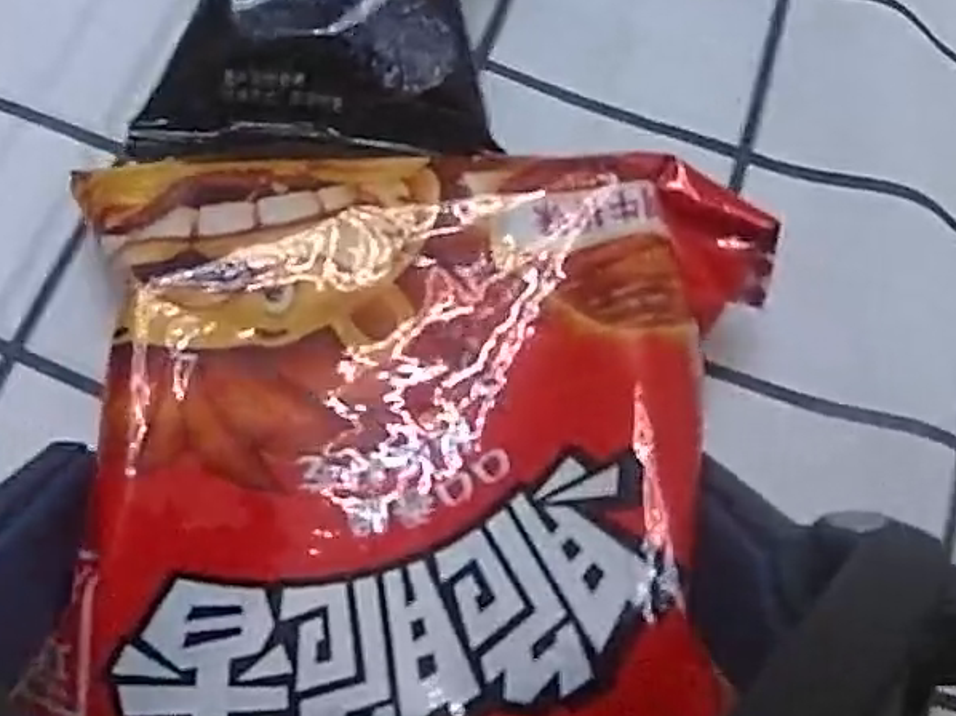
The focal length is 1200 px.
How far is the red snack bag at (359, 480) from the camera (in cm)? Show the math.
Actual size ~ 6.2 cm
Endpoints: (96, 482), (697, 478)
Size in the image = sqrt((697 - 96)**2 + (482 - 478)**2) = 601 px
Distance = focal length * actual size / size in the image = 1200 * 6.2 / 601 = 12.4 cm
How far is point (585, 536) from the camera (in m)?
0.12
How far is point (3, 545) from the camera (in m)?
0.10
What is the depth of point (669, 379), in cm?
12.2
